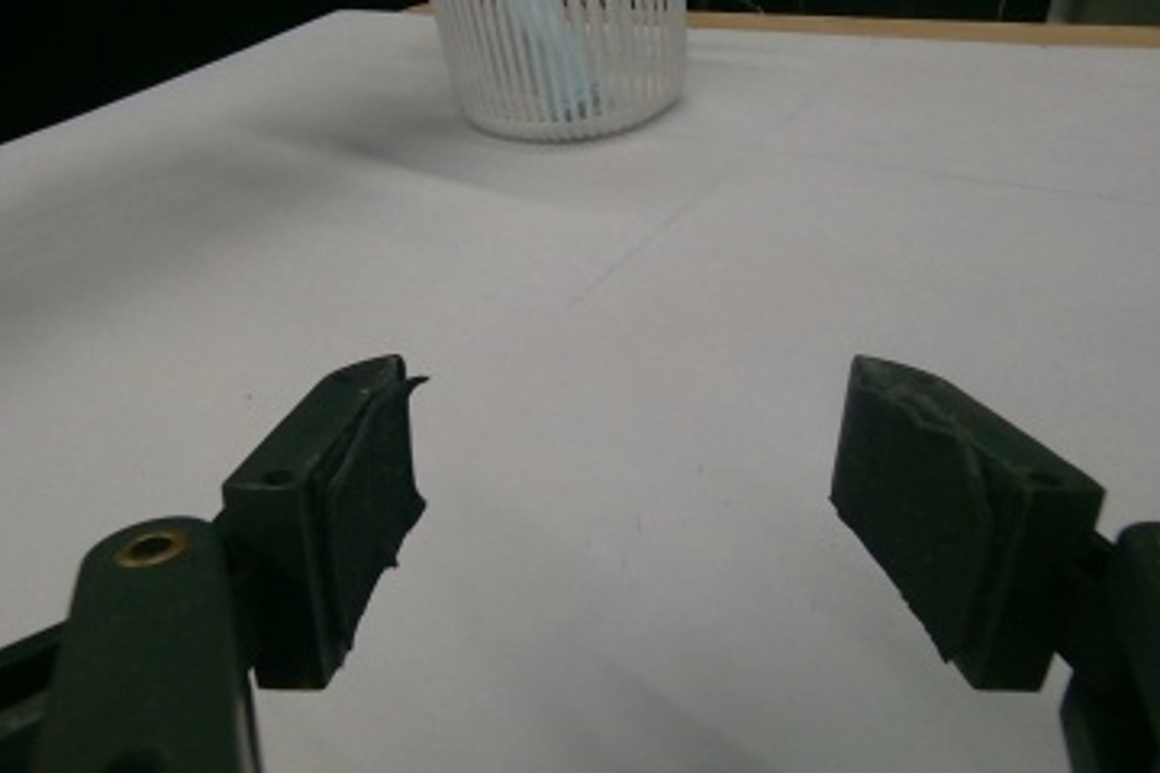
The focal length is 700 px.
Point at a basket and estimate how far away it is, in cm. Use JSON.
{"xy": [565, 72], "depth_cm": 31.8}
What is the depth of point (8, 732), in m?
0.061
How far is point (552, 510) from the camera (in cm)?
17.7
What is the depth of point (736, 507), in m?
0.170
